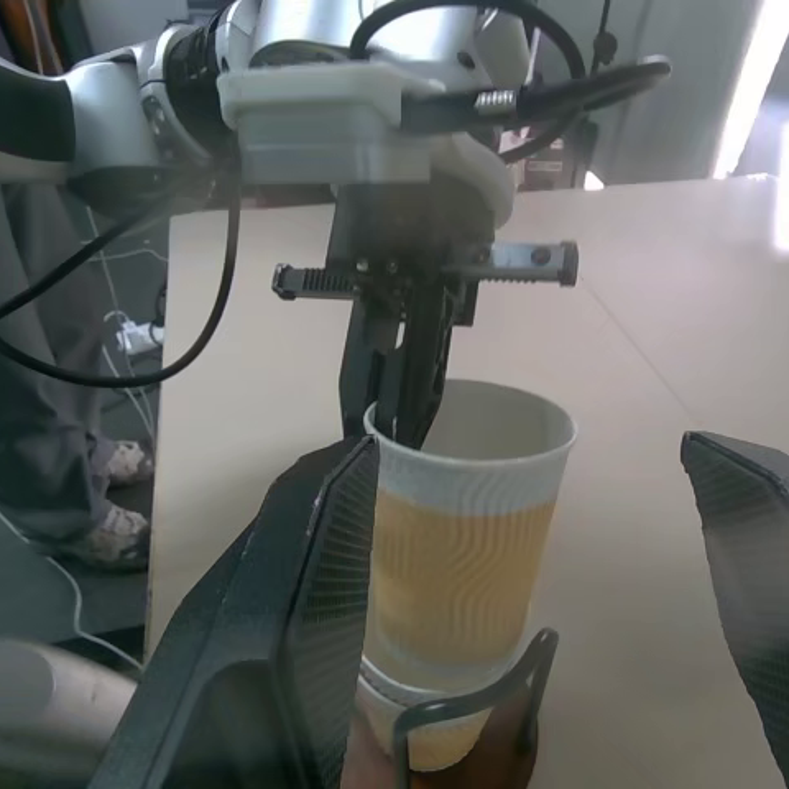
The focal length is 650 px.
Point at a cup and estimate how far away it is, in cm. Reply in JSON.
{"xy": [466, 505], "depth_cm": 19.3}
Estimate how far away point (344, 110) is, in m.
0.147
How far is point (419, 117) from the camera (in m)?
0.150
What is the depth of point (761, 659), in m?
0.076
